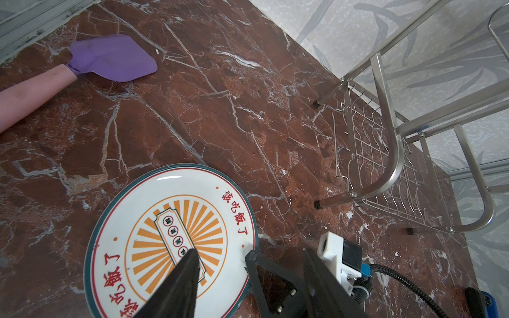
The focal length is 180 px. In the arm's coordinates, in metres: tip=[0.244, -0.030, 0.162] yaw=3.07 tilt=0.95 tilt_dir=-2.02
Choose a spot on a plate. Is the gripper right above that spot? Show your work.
Plate: pixel (183, 208)
Where the gripper would land: (192, 248)
Gap right in the picture ≈ -0.020 m
Gap up in the picture ≈ 0.044 m
Picture right, in the arm's axes = (cos(yaw), sin(yaw)) = (cos(3.07), sin(3.07)) = (-0.997, 0.072)
Picture up, in the arm's axes = (-sin(yaw), cos(yaw)) = (-0.072, -0.997)
Move = gap right × picture right + gap up × picture up = -0.020 × (-0.997, 0.072) + 0.044 × (-0.072, -0.997) = (0.017, -0.045) m
Goal = tip + move = (0.244, -0.030) + (0.017, -0.045) = (0.261, -0.075) m
Distance to move = √(0.017² + (-0.045)²) = 0.048 m
Lined up (within 0.02 m)? 0.048 ≥ 0.02, so no
